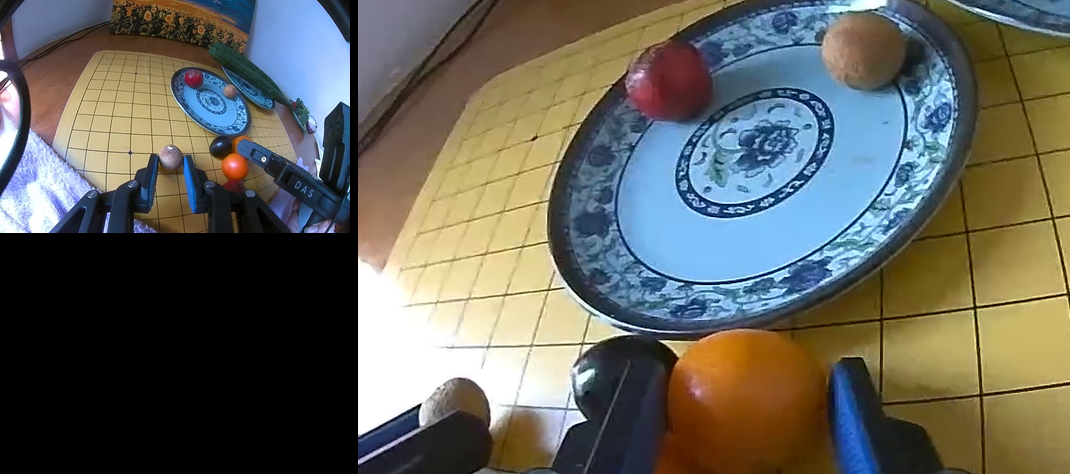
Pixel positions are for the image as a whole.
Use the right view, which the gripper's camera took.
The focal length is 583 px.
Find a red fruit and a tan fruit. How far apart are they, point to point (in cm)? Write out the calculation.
Red fruit: at (667, 78), depth ≈ 19.8 cm
Tan fruit: at (862, 49), depth ≈ 16.7 cm
Gap across the image ≈ 6.3 cm
Depth gap = 19.8 − 16.7 = 3.1 cm
Straight-line distance = √(gap across the image² + depth gap²) = √(6.3² + 3.1²) = 7.0 cm
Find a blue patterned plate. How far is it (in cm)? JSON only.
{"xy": [751, 243], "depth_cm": 16.7}
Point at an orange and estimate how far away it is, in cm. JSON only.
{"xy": [745, 414], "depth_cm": 11.0}
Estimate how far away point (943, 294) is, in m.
0.137
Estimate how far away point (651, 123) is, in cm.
22.2
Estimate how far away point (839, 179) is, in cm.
16.7
